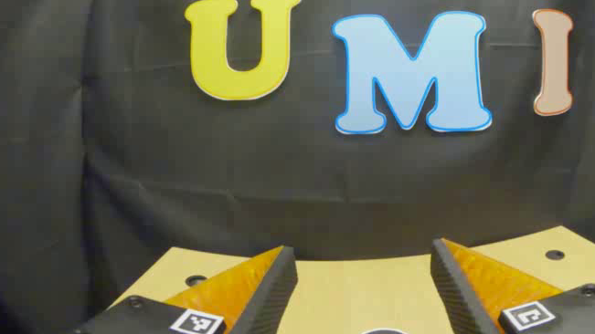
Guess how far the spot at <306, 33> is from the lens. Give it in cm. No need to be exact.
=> Around 68 cm.
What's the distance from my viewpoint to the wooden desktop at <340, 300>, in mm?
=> Around 588 mm.
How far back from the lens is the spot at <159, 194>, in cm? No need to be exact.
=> Around 87 cm.
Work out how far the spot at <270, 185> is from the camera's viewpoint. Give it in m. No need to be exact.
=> Around 0.79 m.
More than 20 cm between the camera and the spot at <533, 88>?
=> Yep.
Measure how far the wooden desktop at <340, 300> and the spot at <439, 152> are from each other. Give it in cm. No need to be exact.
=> Around 48 cm.
